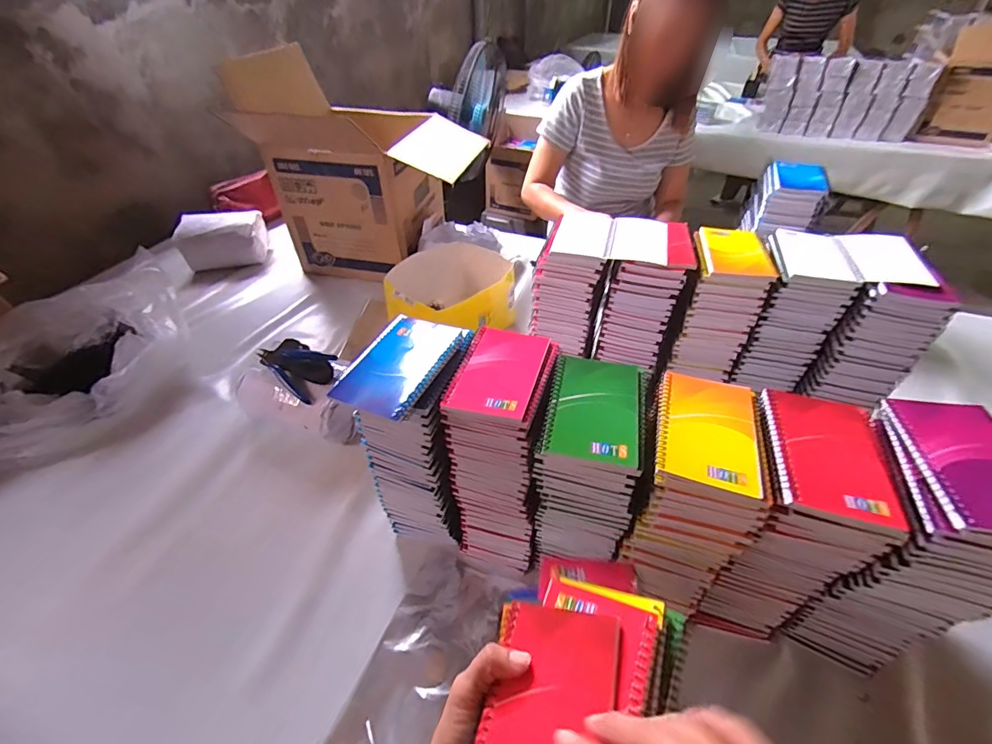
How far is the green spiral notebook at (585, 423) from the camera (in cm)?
42.7
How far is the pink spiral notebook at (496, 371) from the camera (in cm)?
45.9
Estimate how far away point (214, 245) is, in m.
1.048
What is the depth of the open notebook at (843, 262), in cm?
60.4
